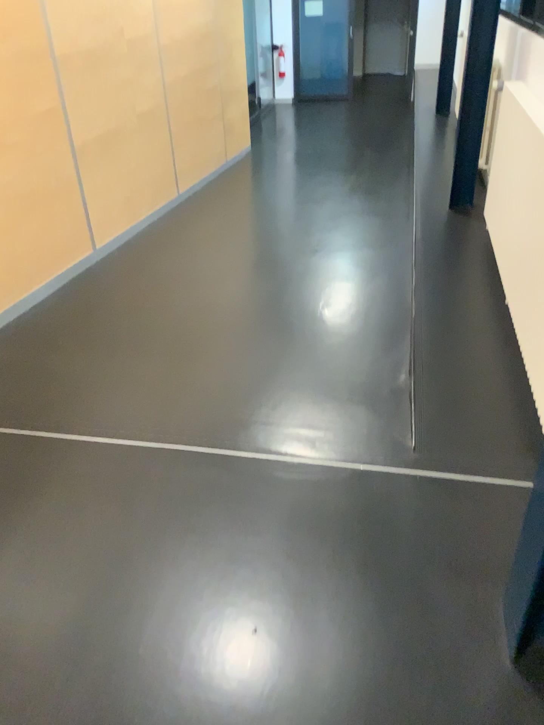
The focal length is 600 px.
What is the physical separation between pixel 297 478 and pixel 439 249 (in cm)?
212

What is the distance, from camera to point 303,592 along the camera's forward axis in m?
1.60

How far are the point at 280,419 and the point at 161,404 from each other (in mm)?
483

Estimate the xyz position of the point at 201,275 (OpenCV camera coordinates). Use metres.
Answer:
(-0.43, -0.49, 3.68)

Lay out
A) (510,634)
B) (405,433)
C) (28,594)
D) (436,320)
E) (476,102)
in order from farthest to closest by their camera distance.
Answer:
(476,102) > (436,320) > (405,433) > (28,594) > (510,634)

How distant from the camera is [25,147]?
314cm

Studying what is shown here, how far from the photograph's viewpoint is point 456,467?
6.45 ft

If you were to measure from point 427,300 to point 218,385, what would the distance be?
4.02ft

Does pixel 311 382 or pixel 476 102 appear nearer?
pixel 311 382

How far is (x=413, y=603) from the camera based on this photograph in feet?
5.10

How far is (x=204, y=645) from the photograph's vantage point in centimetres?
148

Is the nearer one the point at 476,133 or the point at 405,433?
the point at 405,433

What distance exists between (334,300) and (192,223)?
1.91 m

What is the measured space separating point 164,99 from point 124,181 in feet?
3.51

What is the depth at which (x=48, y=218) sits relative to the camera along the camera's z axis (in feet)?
11.1

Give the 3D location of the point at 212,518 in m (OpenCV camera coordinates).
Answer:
(-0.18, 0.50, 1.83)

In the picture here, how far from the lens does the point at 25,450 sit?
216cm

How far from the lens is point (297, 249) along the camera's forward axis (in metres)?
4.04

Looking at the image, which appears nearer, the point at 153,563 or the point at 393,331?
the point at 153,563

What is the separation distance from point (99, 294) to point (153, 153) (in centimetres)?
191

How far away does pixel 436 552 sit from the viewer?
5.54 ft

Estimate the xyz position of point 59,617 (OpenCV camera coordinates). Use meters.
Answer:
(-0.55, 0.68, 1.56)

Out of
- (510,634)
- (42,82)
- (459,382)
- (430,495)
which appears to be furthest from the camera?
(42,82)
